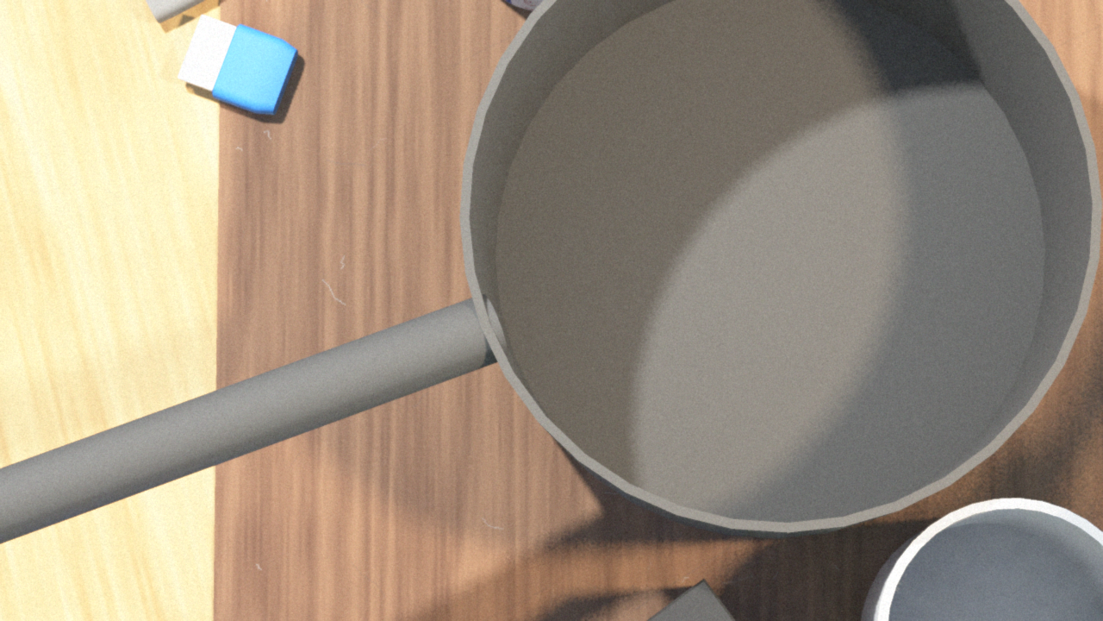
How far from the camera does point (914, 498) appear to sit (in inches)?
43.59

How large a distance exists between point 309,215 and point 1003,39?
0.25 meters

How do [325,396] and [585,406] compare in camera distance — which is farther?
[585,406]

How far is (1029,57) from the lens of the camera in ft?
3.76

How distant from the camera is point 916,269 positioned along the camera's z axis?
122.6 cm

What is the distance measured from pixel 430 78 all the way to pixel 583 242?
79 mm

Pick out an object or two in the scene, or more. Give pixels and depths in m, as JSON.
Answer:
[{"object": "pot", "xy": [719, 265], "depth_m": 1.228}]

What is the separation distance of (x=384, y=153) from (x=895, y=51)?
0.589 feet

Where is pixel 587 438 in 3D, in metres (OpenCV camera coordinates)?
(0.012, 0.044, 1.224)

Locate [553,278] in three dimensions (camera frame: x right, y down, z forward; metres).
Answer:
(0.001, -0.011, 1.230)

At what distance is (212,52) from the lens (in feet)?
4.06

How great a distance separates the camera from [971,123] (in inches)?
48.46

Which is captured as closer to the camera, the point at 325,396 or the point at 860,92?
the point at 325,396

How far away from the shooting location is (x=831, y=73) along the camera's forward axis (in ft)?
4.05

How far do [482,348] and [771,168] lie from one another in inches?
6.34

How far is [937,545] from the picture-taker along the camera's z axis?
1.22 meters

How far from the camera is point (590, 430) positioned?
122.4 cm
